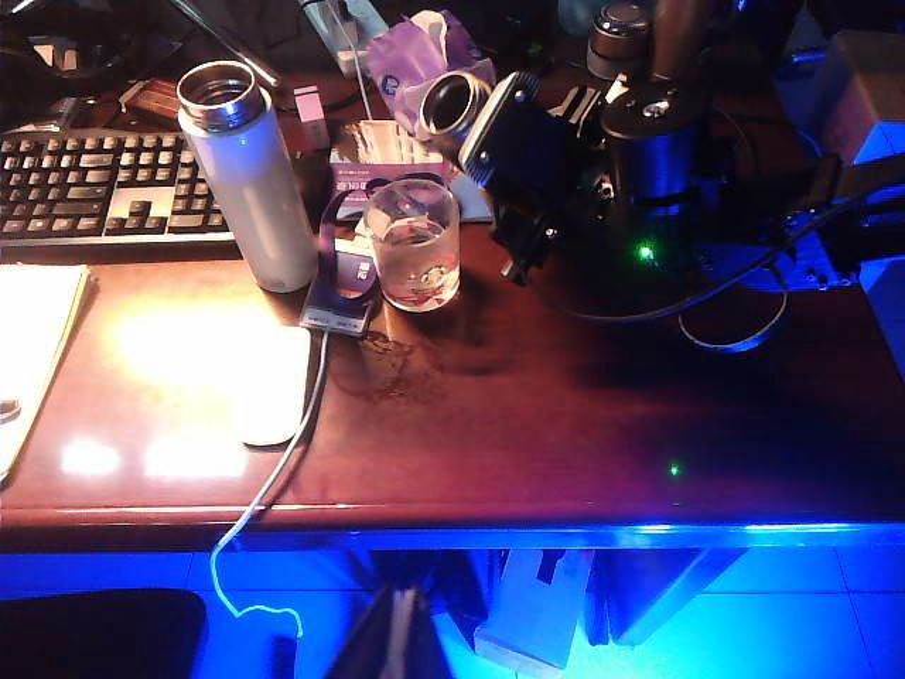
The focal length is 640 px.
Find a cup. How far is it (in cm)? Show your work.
Pixel: (413, 212)
Edges: (411, 178), (411, 310)
Size in the image = 310 − 178 = 132 px
Physical size ≈ 11.3 cm
Distance = focal length × physical size ÷ size in the image = 640 × 11.3 ÷ 132 = 54.8 cm
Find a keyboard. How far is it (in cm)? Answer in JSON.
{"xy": [95, 194], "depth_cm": 63.6}
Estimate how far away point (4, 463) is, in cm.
50.4
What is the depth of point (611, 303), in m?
0.58
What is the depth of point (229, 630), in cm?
123.4
